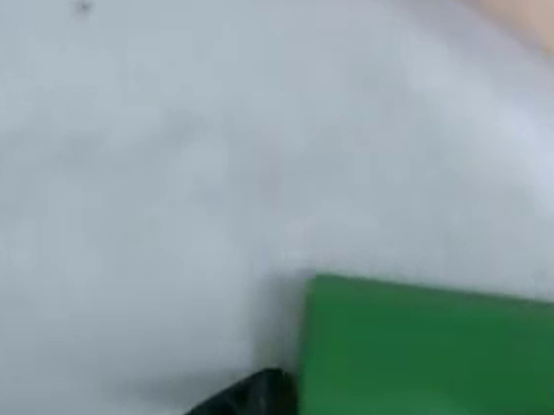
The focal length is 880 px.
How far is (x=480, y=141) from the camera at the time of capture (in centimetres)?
10.5

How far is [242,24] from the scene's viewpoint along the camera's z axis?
10.3 cm

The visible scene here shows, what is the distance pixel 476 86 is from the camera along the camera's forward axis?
10.3cm

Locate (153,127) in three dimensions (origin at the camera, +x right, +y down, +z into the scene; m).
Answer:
(-0.015, -0.009, 0.107)

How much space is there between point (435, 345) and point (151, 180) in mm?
40

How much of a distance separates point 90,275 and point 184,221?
1.4cm

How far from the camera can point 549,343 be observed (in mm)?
105

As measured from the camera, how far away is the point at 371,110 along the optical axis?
105mm

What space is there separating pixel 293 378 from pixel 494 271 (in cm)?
3.0

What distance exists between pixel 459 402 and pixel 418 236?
2.2cm

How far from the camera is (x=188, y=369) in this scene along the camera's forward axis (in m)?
0.12

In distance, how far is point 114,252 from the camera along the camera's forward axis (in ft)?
0.37

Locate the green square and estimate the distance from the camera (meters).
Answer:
[437,396], 0.108 meters

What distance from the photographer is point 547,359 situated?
105mm

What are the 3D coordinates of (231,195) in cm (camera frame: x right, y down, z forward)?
(-0.6, -0.1, 10.9)
